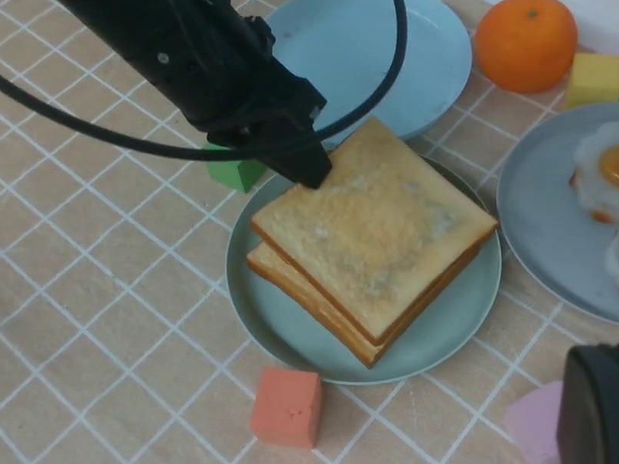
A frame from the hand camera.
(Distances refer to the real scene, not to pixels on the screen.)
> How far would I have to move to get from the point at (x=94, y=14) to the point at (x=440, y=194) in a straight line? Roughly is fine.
approximately 241 mm
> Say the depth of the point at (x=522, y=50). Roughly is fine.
approximately 528 mm
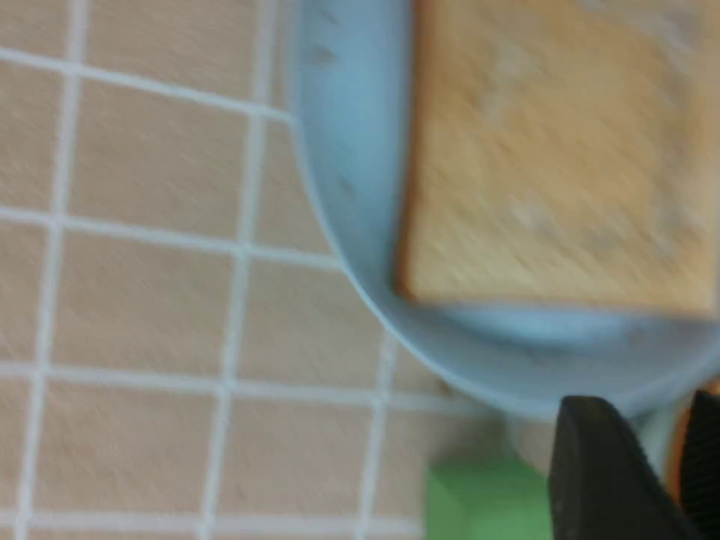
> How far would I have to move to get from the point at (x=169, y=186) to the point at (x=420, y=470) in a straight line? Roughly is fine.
approximately 116 mm
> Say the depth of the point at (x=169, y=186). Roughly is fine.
approximately 189 mm
